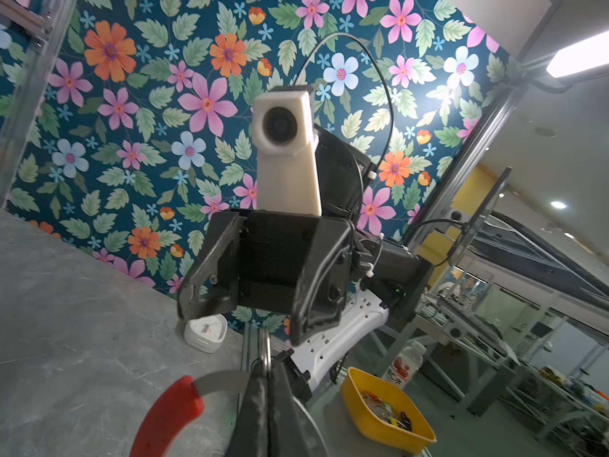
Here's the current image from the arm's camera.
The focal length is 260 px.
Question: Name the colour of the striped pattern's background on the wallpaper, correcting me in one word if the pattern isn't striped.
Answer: Floral

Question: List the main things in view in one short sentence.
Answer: In view are a robot arm with a black gripper and a camera, floral wallpaper, a grey tabletop, a red-handled object, a small white container, a yellow bin and a clear bottle.

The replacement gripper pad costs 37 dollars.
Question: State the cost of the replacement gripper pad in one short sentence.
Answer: The replacement gripper pad costs 37 dollars.

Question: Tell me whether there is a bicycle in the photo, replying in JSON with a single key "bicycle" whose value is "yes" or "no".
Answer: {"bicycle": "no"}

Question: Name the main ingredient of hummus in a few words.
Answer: Cooked chickpeas

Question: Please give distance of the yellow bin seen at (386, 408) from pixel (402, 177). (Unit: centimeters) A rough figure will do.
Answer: My estimate is 62 centimeters.

